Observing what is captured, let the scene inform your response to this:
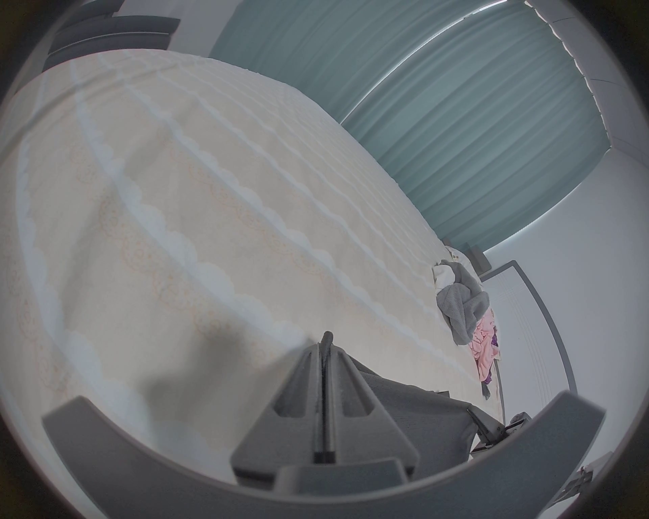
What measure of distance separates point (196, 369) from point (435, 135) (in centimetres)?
156.8

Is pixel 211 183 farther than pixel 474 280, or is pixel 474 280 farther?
pixel 474 280

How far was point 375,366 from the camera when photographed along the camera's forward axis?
0.449 ft

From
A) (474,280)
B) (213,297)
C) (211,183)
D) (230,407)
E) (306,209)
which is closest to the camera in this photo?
(230,407)

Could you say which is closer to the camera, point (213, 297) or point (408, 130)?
point (213, 297)

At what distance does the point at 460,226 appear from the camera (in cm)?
130.3

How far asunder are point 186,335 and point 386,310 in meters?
0.188

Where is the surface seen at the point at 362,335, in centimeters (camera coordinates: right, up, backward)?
(3.4, -6.7, -14.6)

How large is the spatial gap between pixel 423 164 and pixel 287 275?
1.467 m

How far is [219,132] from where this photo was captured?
0.153 m

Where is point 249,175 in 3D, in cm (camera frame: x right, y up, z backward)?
(-7.2, 8.1, -15.2)

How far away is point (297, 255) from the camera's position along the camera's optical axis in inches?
5.67

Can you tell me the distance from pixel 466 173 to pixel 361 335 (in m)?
1.558

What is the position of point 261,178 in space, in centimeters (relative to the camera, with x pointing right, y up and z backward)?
(-6.3, 8.1, -16.1)

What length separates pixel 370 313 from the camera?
169 millimetres

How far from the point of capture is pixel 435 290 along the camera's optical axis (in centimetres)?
36.6

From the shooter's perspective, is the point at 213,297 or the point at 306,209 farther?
the point at 306,209

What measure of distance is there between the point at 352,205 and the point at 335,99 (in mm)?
1333

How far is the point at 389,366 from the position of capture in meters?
0.148

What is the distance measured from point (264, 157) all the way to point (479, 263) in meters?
1.762

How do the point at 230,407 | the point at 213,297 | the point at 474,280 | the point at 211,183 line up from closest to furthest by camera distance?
the point at 230,407 < the point at 213,297 < the point at 211,183 < the point at 474,280

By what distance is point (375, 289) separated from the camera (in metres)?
0.197

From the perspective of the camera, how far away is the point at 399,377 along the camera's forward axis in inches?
5.89
